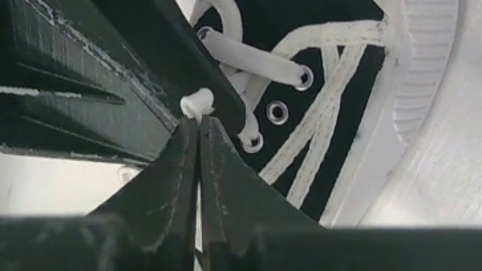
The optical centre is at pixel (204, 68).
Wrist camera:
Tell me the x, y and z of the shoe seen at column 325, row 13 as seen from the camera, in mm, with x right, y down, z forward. 41, -18, 175
